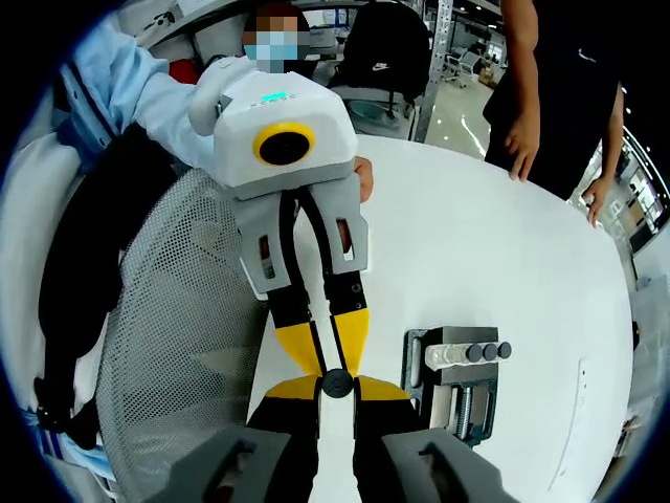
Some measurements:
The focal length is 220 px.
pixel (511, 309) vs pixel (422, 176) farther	Pixel (422, 176).
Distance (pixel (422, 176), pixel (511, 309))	27.7 centimetres.
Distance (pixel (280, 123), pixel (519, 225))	45.0 centimetres.
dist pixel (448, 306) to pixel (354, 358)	19.0 centimetres.
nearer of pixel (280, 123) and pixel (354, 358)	Pixel (280, 123).
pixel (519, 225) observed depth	31.7 centimetres.
